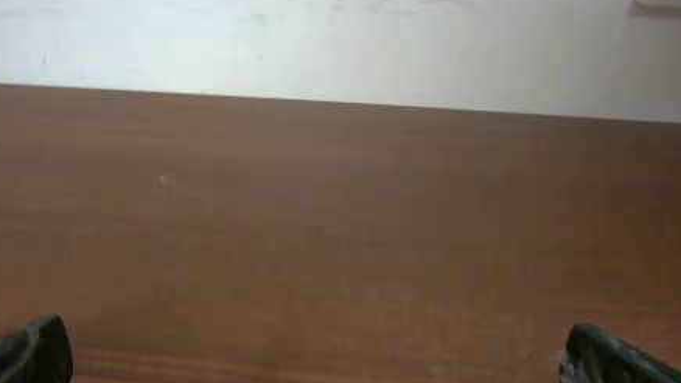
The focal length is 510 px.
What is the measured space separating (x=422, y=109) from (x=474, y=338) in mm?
353

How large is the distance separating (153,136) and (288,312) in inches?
11.20

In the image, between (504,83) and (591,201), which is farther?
(504,83)

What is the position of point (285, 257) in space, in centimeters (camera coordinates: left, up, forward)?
(4.1, -4.8, 37.4)

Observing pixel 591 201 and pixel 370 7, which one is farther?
pixel 370 7

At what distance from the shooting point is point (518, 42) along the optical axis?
583mm

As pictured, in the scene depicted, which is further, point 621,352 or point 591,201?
point 591,201

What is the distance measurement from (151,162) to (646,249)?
1.426ft

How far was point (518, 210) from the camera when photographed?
1.468 feet

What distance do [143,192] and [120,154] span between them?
7.4 centimetres

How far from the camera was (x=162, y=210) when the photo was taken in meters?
0.410

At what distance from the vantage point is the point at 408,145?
53.7 centimetres

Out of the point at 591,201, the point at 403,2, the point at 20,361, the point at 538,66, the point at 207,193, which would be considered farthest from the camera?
the point at 538,66

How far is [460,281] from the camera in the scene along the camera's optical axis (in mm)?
367

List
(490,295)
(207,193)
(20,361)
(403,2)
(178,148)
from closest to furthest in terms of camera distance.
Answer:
(20,361)
(490,295)
(207,193)
(178,148)
(403,2)

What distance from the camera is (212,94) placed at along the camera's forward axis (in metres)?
0.615

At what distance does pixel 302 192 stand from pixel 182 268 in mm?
134

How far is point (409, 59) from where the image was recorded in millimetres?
593

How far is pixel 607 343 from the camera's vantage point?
3.38 inches

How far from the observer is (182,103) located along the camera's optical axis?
0.591m

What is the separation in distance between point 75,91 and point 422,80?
16.68 inches

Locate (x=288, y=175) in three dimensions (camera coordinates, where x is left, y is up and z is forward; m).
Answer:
(0.049, 0.016, 0.471)

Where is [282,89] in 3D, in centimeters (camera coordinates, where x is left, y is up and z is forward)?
(7.2, 12.5, 61.3)
